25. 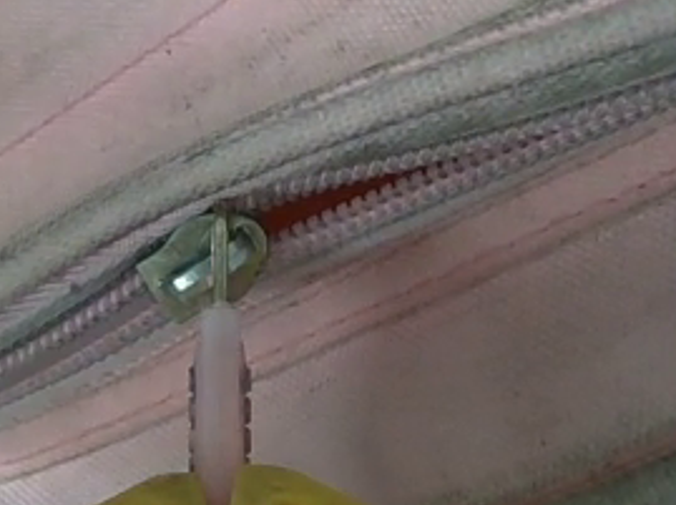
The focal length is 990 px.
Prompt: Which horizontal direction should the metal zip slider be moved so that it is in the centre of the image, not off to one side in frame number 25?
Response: Right

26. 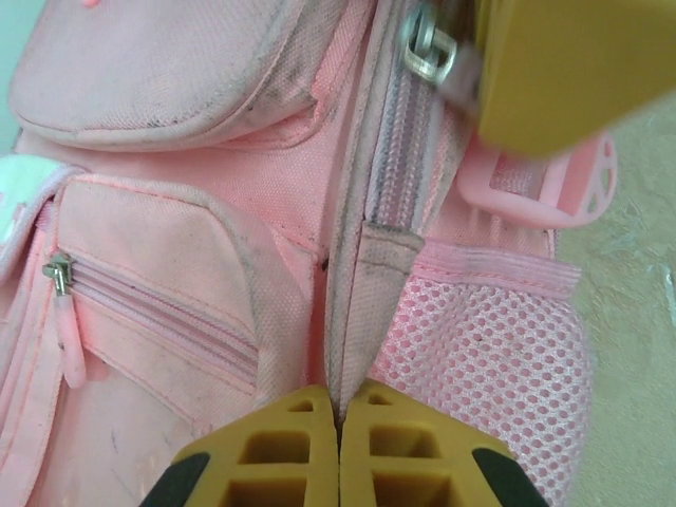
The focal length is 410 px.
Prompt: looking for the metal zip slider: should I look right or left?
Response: Right

